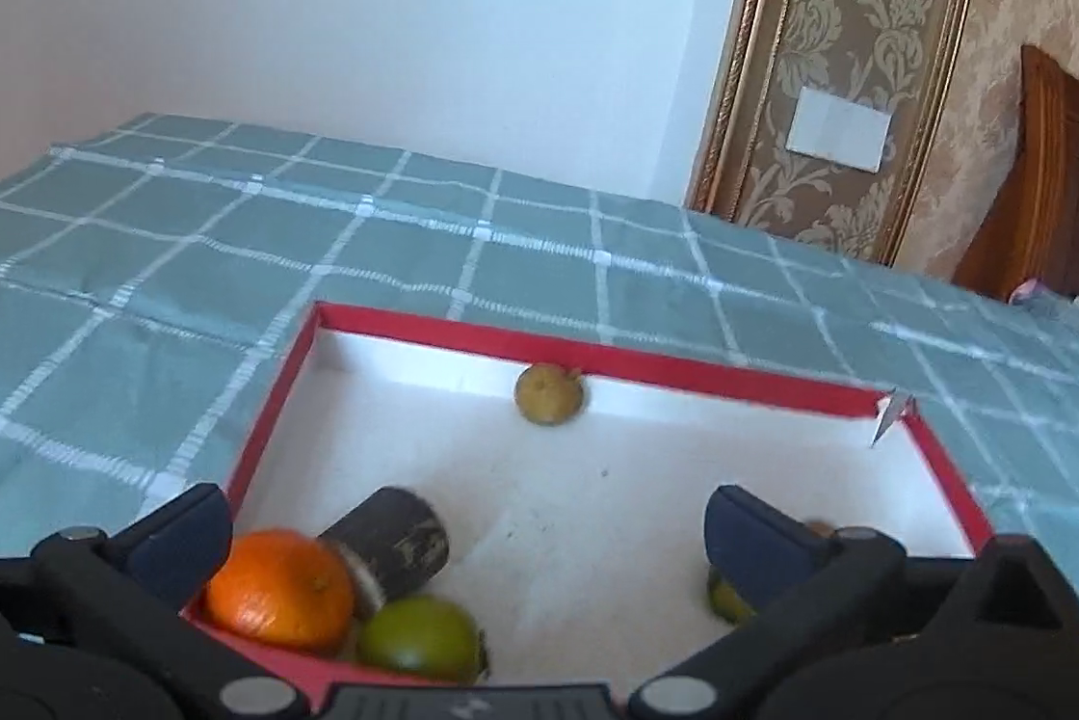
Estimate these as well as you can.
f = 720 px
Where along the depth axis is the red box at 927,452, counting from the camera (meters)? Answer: 0.313 m
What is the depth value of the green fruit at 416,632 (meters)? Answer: 0.183 m
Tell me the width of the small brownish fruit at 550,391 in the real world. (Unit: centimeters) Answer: 3.4 cm
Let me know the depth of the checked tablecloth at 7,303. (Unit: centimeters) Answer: 33.3 cm
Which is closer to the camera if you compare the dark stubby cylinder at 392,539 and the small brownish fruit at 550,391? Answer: the dark stubby cylinder
